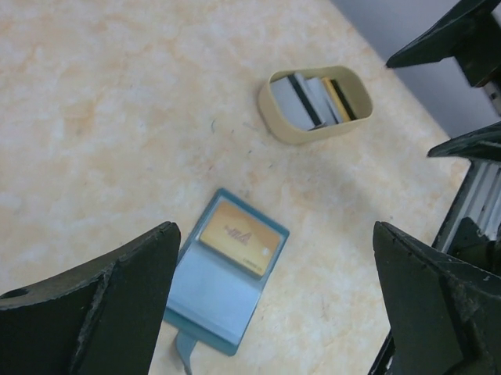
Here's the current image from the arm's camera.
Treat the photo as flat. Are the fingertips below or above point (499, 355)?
above
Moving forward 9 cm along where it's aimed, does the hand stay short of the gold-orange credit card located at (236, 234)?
yes
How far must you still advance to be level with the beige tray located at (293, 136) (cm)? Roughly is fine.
27 cm
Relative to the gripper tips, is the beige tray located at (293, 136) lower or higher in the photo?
higher
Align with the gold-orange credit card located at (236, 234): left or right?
left
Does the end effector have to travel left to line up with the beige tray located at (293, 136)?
no
